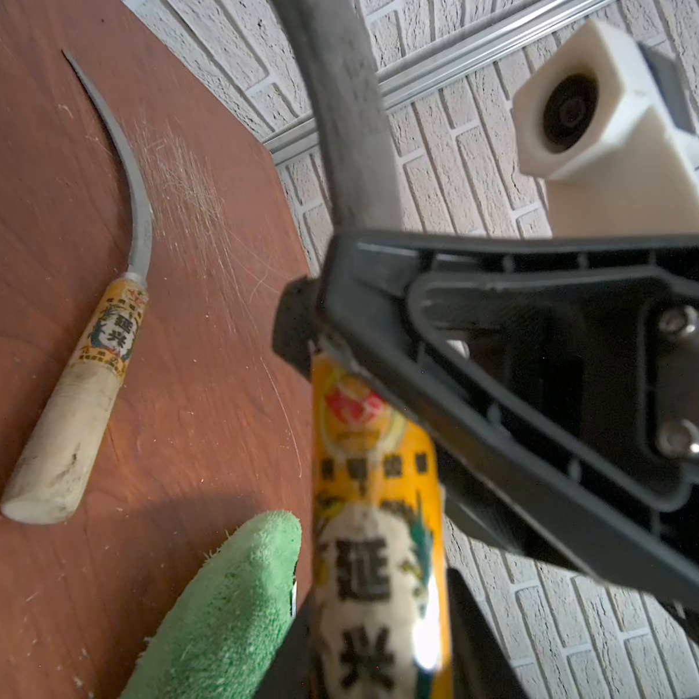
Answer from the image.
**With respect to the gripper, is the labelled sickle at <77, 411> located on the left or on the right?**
Left, as far as I can tell.

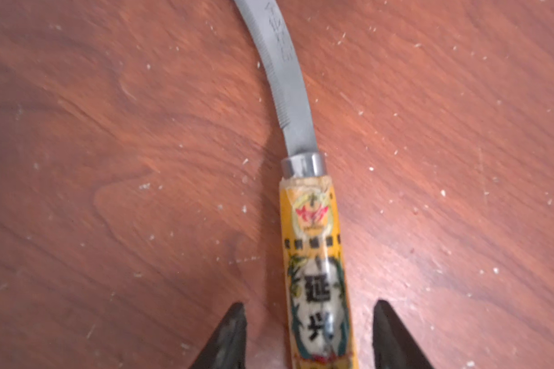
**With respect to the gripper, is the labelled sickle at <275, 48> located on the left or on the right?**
Left, as far as I can tell.

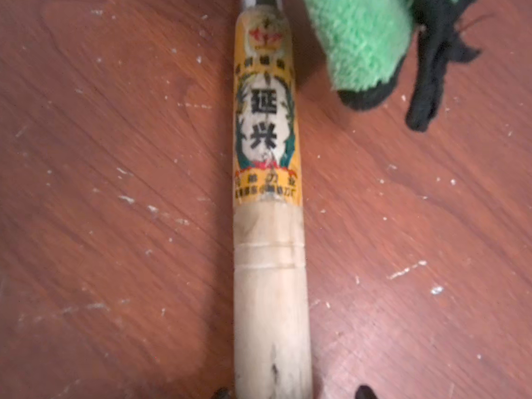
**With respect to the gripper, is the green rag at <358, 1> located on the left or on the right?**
Right, as far as I can tell.

